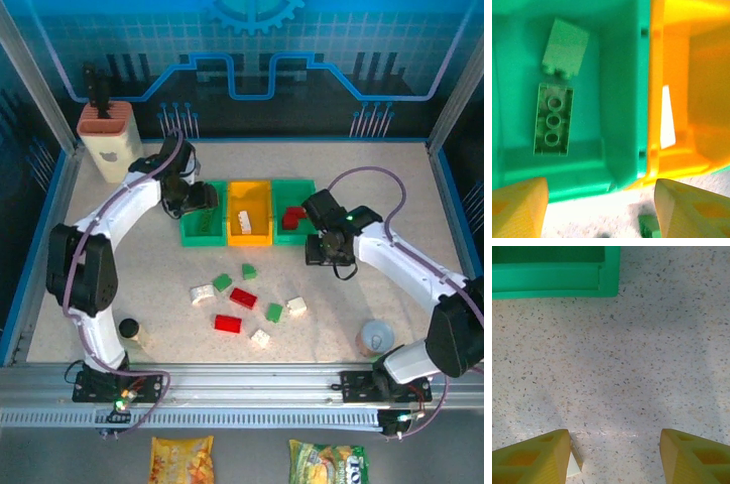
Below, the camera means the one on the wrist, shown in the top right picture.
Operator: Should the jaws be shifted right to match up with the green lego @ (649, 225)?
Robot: yes
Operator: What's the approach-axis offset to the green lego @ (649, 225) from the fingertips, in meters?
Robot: Close to 0.084 meters.
